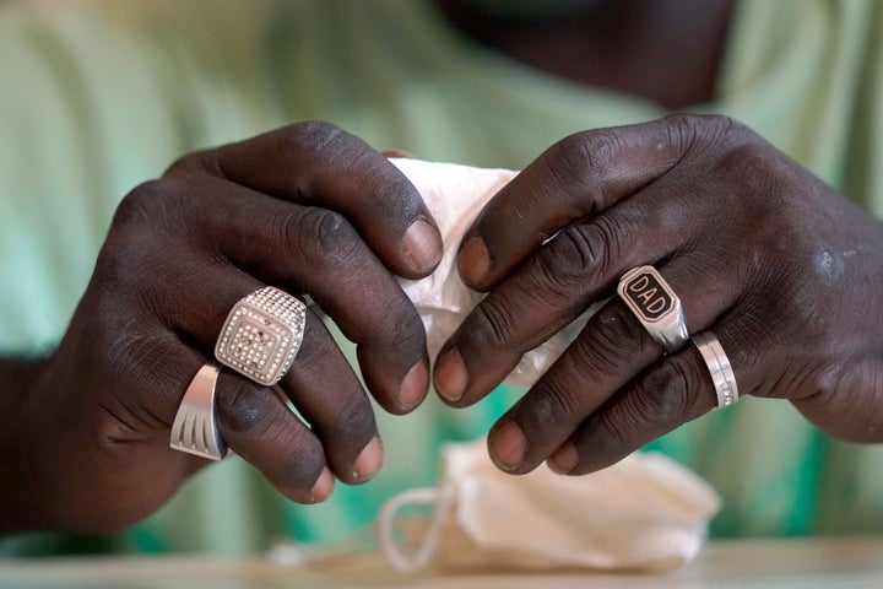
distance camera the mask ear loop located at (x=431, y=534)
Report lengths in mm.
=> About 405 mm.
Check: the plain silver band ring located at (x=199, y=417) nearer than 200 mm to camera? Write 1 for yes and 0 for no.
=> 0
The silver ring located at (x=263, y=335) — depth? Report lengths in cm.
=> About 31.6 cm.
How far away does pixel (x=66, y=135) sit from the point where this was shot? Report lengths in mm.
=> About 540 mm.
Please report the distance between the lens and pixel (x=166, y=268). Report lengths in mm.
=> About 336 mm.
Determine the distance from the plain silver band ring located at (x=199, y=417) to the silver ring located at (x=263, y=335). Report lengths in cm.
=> About 2.7 cm.
